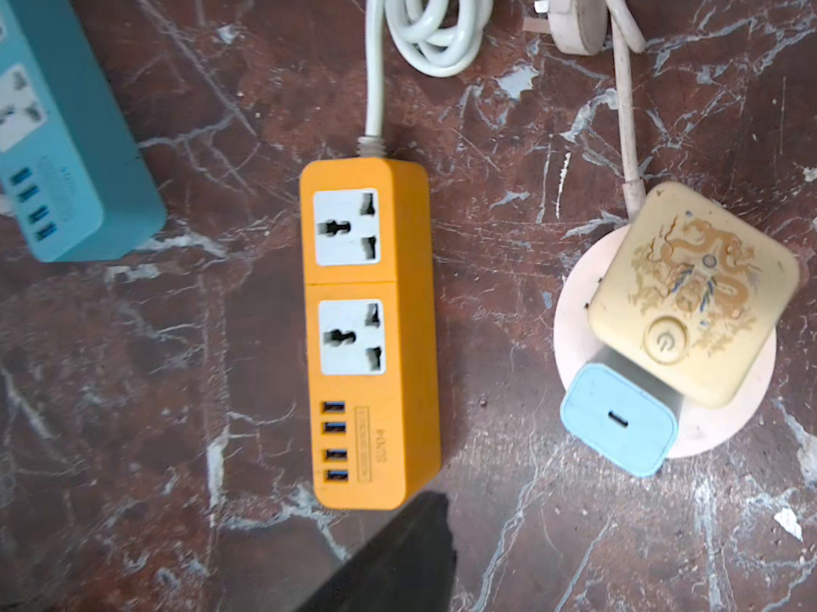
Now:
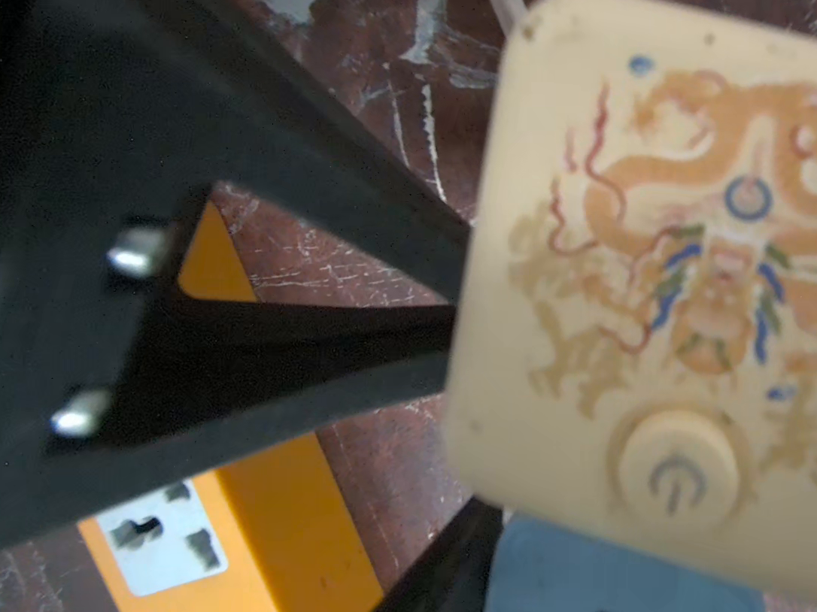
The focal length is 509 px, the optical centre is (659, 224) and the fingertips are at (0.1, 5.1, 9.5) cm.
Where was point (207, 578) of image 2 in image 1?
[369, 375]
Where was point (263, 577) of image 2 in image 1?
[401, 384]
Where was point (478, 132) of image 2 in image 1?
[588, 186]
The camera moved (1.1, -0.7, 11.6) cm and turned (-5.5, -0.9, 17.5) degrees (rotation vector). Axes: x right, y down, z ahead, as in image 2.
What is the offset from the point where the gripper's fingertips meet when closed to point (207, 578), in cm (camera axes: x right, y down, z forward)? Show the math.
Same point in image 1: (369, 375)
Lens distortion: small
With the camera's turn undone = (369, 375) rotated by (5.5, 0.9, -17.5) degrees = (437, 398)
Disparity in x = 437 - 207 = 230 px
Pixels from centre = 437 - 659 = -222 px
Depth = (focal length · move right - pixels from centre · move ahead) / disparity = (509 · 1.1 - (-222) · 11.6) / 230 = (559.9 - (-2575.2)) / 230 = 3135.1 / 230 = 13.6 cm
Right of the camera ≈ -12.1 cm
Down from the camera ≈ 8.8 cm
Offset = (right, down, depth) - fingertips = (-12.1, 8.8, 13.6) - (0.1, 5.1, 9.5) = (-12.2, 3.7, 4.1) cm
If I closed now, would that point be between the fingertips? no
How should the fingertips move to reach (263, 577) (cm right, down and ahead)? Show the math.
Same point in image 1: (401, 384)
Lens distortion: small
With the camera's turn undone = (401, 384) rotated by (5.5, 0.9, -17.5) degrees = (469, 397)
Disparity in x = 469 - 263 = 206 px
Pixels from centre = 469 - 659 = -190 px
Depth = (focal length · move right - pixels from centre · move ahead) / disparity = (509 · 1.1 - (-190) · 11.6) / 206 = (559.9 - (-2204)) / 206 = 2763.9 / 206 = 13.4 cm
Right of the camera ≈ -10.5 cm
Down from the camera ≈ 8.7 cm
Offset = (right, down, depth) - fingertips = (-10.5, 8.7, 13.4) - (0.1, 5.1, 9.5) = (-10.6, 3.6, 3.9) cm
If I closed now, would that point be between the fingertips? no
